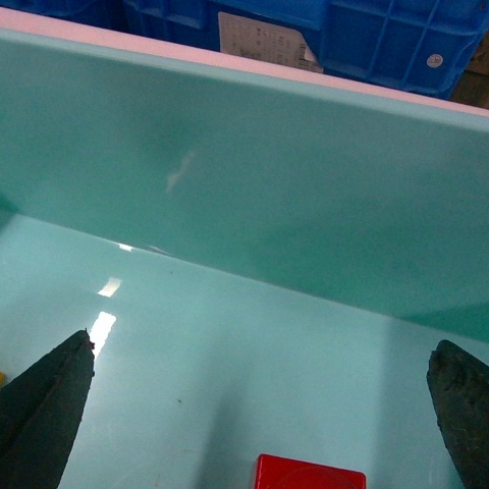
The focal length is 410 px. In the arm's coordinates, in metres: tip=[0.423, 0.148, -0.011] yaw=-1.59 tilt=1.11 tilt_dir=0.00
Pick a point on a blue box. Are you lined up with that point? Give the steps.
Blue box: at (415, 46)
Spot straight below the gripper: (249, 413)
Error right in the image ≈ 0.119 m
Error up in the image ≈ 0.245 m
Image right, in the arm's axes = (cos(yaw), sin(yaw)) = (cos(-1.59), sin(-1.59)) = (-0.019, -1.000)
Image up, in the arm's axes = (-sin(yaw), cos(yaw)) = (1.000, -0.019)
Move = error right · image right + error up · image up = 0.119 · (-0.019, -1.000) + 0.245 · (1.000, -0.019) = (0.243, -0.124) m
New position = tip + move = (0.423, 0.148) + (0.243, -0.124) = (0.666, 0.024) m
Distance to move = √(0.243² + (-0.124)²) = 0.273 m
Lined up (within 0.02 m)? 0.273 ≥ 0.02, so no
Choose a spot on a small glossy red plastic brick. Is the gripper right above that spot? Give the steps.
Small glossy red plastic brick: at (276, 473)
Spot straight below the gripper: (249, 413)
Error right in the image ≈ 0.005 m
Error up in the image ≈ -0.025 m
Image right, in the arm's axes = (cos(yaw), sin(yaw)) = (cos(-1.59), sin(-1.59)) = (-0.019, -1.000)
Image up, in the arm's axes = (-sin(yaw), cos(yaw)) = (1.000, -0.019)
Move = error right · image right + error up · image up = 0.005 · (-0.019, -1.000) + (-0.025) · (1.000, -0.019) = (-0.025, -0.005) m
New position = tip + move = (0.423, 0.148) + (-0.025, -0.005) = (0.398, 0.143) m
Distance to move = √((-0.025)² + (-0.005)²) = 0.025 m
Lined up (within 0.02 m)? 0.025 ≥ 0.02, so no
